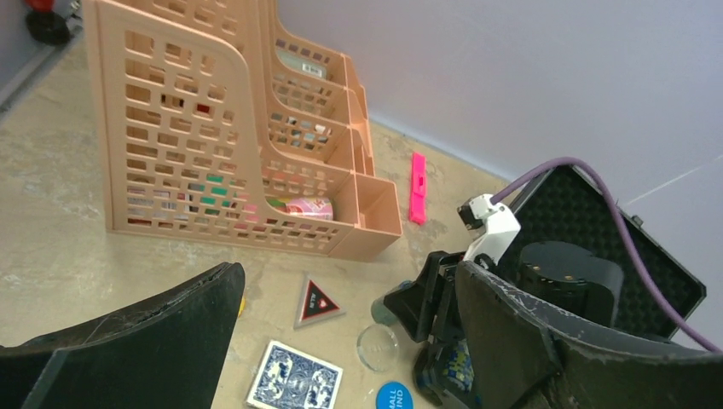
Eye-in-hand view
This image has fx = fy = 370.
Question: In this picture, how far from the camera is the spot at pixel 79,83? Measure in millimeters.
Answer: 451 mm

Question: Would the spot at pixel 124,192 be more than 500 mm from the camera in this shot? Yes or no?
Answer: No

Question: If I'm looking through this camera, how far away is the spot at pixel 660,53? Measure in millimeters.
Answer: 588 mm

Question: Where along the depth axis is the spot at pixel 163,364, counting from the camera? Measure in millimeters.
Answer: 89 mm

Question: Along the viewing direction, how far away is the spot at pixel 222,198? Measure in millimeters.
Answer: 359 mm

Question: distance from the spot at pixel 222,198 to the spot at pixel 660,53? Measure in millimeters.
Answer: 701 mm

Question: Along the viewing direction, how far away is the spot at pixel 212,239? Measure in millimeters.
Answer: 425 mm

